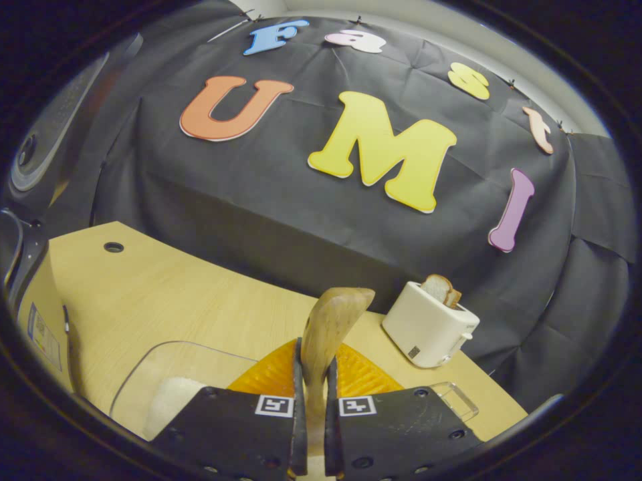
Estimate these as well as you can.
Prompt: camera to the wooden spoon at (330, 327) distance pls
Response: 8.6 centimeters

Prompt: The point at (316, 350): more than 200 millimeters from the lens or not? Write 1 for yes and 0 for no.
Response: 0

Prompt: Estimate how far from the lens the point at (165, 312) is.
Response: 27.1 centimeters

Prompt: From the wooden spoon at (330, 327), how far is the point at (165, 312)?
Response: 33.8 centimeters

